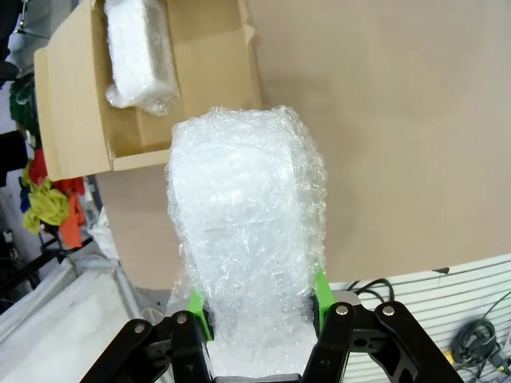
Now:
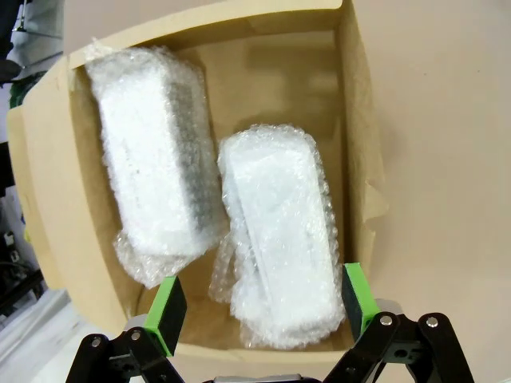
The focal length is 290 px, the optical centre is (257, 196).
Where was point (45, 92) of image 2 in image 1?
[73, 20]
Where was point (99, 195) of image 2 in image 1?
[101, 65]
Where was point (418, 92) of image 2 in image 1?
out of view
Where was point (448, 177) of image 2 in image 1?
[326, 43]
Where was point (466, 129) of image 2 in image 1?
[333, 12]
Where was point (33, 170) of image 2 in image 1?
[53, 82]
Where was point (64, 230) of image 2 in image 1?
[73, 103]
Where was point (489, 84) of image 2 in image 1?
out of view
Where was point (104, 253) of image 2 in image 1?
[100, 98]
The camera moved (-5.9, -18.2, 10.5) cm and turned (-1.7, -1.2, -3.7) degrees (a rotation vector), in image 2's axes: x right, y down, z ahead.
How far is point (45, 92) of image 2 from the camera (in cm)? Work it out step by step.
Match in image 1: (73, 20)
Lens distortion: too large to triangulate
Depth ≈ 18.1 cm
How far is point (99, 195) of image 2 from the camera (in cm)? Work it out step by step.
Match in image 1: (101, 65)
Lens distortion: too large to triangulate
Depth ≈ 19.1 cm
